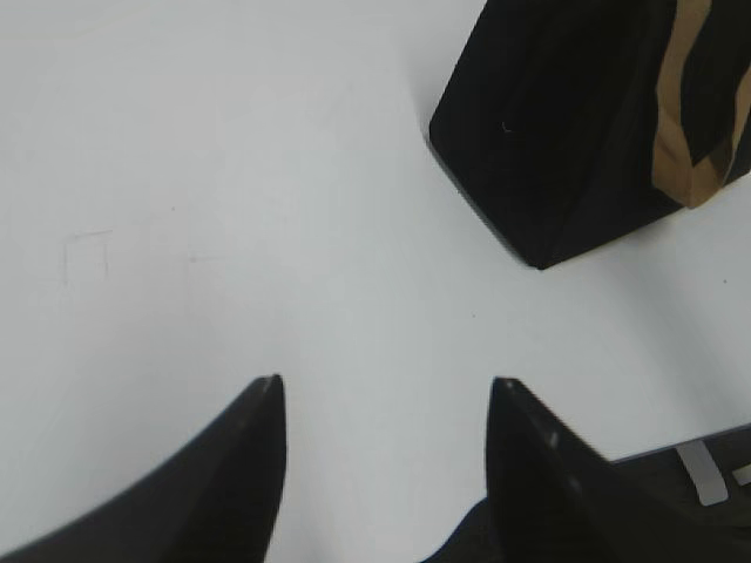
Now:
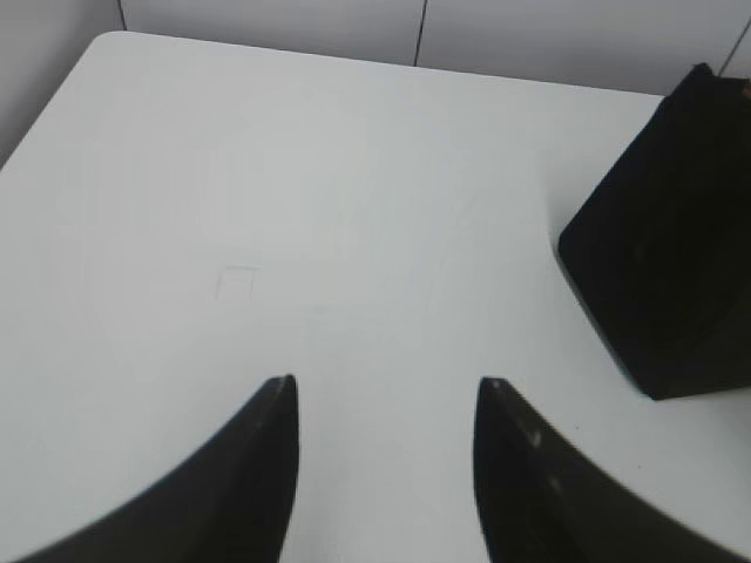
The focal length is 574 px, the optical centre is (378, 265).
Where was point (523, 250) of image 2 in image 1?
[396, 146]
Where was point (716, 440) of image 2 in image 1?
[603, 294]
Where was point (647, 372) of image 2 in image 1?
[531, 245]
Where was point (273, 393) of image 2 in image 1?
on the gripper
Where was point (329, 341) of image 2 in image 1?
[210, 293]
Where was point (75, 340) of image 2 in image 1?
out of view
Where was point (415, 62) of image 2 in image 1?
out of view
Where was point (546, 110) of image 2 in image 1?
out of view
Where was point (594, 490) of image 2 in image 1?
on the gripper
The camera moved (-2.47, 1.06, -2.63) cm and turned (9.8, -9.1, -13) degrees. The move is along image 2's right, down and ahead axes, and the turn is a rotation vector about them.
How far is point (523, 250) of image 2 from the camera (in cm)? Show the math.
In image 1: (396, 146)
Lens distortion: small
Corrected for the turn = (396, 146) rotated by (-9.8, 9.1, 13) degrees = (502, 261)
Parallax in x = 502 − 523 = -21 px
Pixels from centre = 502 − 378 = 124 px
Depth = (focal length × move right − pixels from centre × move ahead) / parallax = (574 × (-2.47) − 124 × (-2.63)) / (-21) = (-1417.78 − (-326.12)) / (-21) = -1091.66 / (-21) = 52.0 cm
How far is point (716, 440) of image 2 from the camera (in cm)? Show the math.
In image 1: (603, 294)
Lens distortion: small
Corrected for the turn = (603, 294) rotated by (-9.8, 9.1, 13) degrees = (699, 468)
Parallax in y = 468 − 440 = 28 px
Pixels from centre = 468 − 265 = 203 px
Depth = (focal length × move down − pixels from centre × move ahead) / parallax = (574 × 1.06 − 203 × (-2.63)) / 28 = (608.44 − (-533.89)) / 28 = 1142.33 / 28 = 40.8 cm
